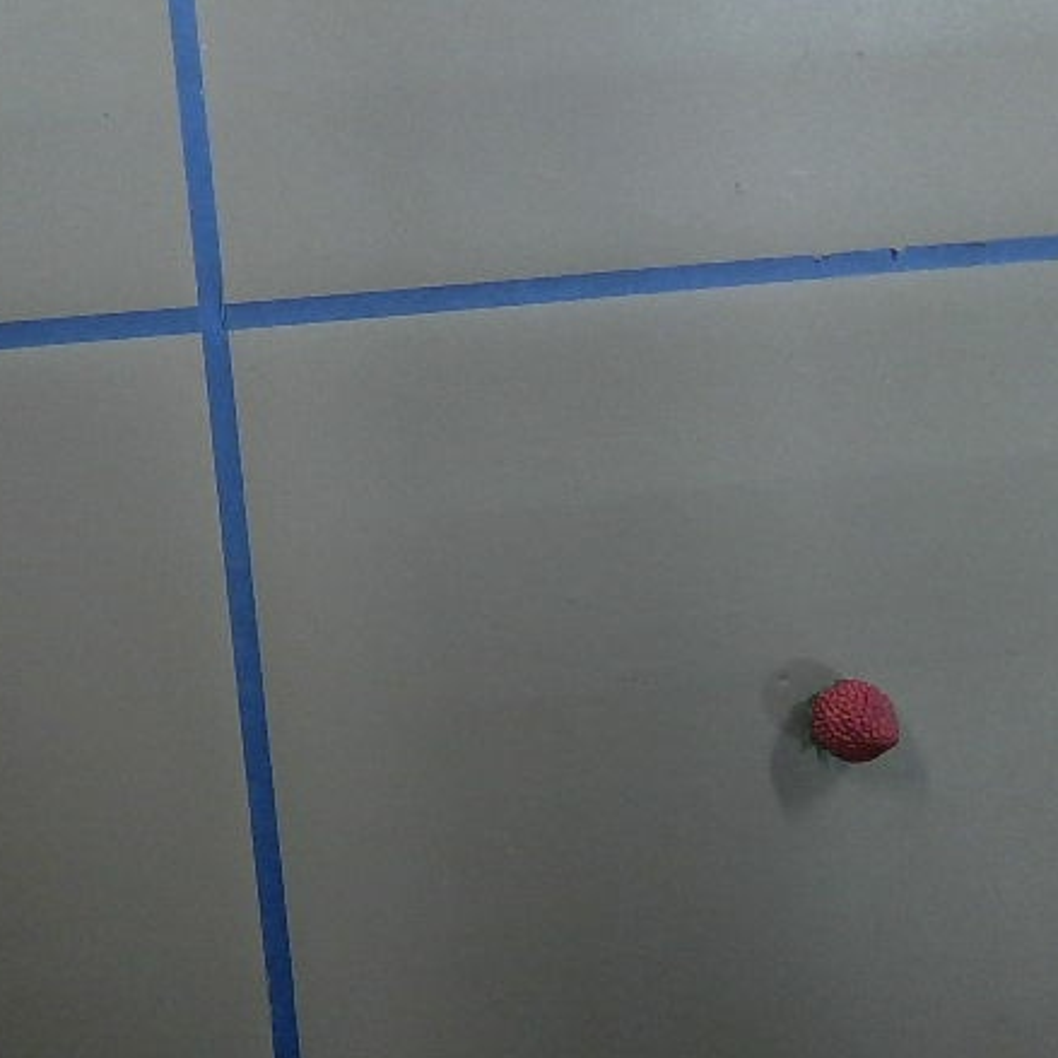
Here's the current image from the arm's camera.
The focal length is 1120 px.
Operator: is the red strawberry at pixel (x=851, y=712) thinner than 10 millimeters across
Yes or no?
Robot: No.
